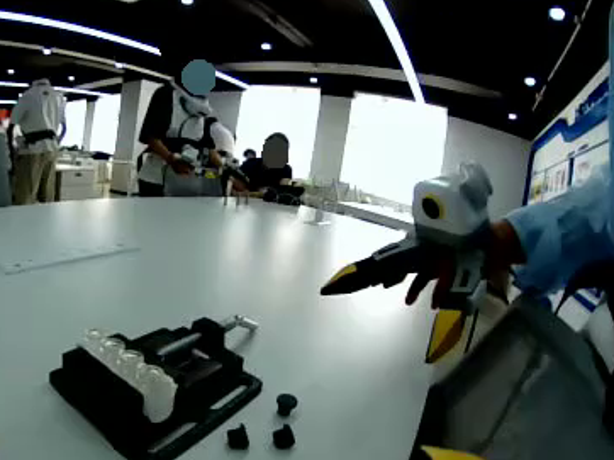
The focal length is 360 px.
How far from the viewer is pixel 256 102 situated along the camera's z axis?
6.009 m

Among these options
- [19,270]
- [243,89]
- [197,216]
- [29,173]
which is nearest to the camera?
[19,270]

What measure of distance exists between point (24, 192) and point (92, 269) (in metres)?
2.860

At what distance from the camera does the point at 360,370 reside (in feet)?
1.284

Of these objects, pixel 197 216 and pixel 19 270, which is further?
pixel 197 216

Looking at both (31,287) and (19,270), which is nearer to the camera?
(31,287)

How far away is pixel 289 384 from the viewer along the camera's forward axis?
1.077 ft

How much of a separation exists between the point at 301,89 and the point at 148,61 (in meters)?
2.517

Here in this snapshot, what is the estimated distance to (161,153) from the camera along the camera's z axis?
1.595 meters

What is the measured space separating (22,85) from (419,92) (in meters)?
6.634

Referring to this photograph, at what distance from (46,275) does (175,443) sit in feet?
1.265

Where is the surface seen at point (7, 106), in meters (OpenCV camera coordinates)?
(-5.371, -2.755, 4.765)

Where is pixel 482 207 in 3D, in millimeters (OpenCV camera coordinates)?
(177, -29, 328)

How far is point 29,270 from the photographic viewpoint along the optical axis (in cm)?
43.0

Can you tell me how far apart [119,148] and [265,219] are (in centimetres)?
518.8

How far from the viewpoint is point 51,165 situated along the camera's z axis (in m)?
2.578

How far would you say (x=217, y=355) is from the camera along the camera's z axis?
1.002 ft

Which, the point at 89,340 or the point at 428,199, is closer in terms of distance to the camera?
the point at 89,340

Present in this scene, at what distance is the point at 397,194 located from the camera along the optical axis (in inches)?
207.62

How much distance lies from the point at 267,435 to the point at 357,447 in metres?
0.079

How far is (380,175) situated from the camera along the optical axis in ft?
17.540

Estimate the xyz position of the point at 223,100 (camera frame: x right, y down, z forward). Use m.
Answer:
(-1.408, -2.412, 6.167)

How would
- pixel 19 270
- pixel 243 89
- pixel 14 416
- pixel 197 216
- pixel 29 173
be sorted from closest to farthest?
pixel 14 416 < pixel 19 270 < pixel 197 216 < pixel 29 173 < pixel 243 89
